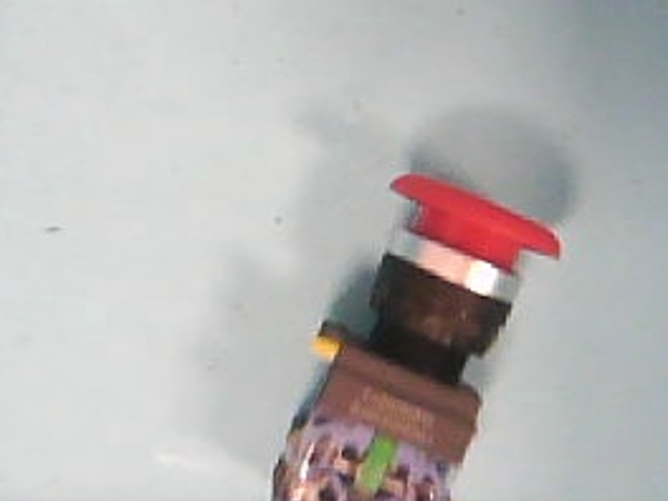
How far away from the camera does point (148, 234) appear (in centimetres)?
28.6

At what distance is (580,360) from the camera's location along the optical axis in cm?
28.6

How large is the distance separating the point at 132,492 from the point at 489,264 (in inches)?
3.90

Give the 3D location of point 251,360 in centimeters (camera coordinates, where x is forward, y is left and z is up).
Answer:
(28.5, 1.9, -2.5)

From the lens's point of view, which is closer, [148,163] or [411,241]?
[411,241]

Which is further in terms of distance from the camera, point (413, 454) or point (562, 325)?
point (562, 325)

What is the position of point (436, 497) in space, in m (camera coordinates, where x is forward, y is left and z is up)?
(0.256, -0.021, -0.051)

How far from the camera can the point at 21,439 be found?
284 mm

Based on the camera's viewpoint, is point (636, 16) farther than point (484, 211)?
Yes

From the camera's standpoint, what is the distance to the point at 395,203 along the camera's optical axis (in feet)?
0.942

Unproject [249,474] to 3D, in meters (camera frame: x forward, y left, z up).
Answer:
(0.285, 0.019, -0.051)

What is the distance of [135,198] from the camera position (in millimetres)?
286

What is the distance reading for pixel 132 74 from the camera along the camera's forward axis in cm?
28.7

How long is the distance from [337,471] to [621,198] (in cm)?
9.4

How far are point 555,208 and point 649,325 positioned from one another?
35mm

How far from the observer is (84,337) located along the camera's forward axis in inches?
11.22

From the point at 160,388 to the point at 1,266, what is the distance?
4.5cm

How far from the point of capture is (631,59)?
289 millimetres

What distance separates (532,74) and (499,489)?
9.6cm

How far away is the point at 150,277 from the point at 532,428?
9.5 cm

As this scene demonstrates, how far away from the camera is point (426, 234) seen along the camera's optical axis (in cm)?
25.4
